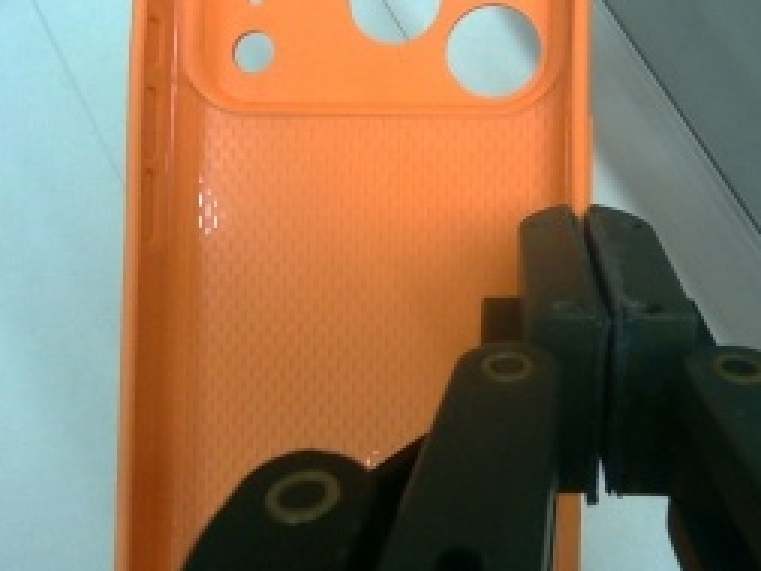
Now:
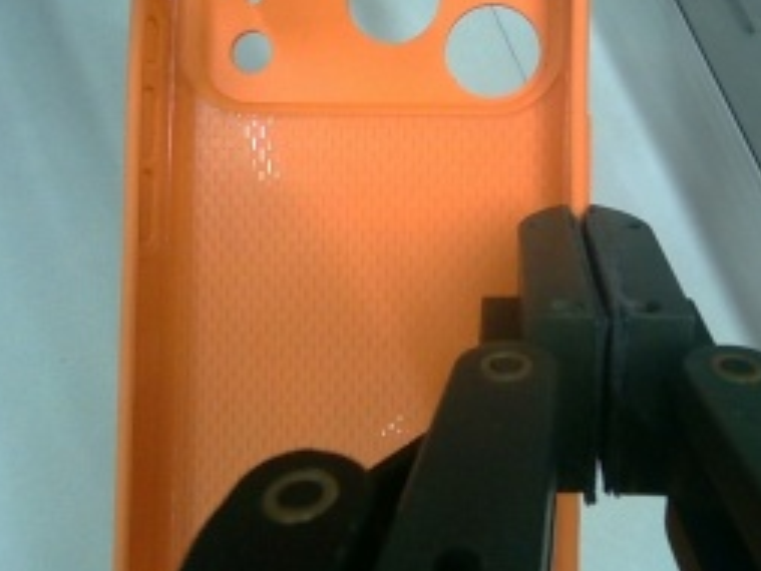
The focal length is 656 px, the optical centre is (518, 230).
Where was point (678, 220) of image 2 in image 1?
hidden
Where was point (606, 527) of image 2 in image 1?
hidden
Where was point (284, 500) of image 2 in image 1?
on the gripper
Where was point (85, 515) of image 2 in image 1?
out of view
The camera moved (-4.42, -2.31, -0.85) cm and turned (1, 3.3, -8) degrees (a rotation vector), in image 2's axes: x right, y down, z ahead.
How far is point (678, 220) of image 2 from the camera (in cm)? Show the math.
Same point in image 1: hidden, so can't triangulate
Depth ≈ 20.2 cm
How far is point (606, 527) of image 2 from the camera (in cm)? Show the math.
Same point in image 1: hidden, so can't triangulate
Depth ≈ 18.2 cm
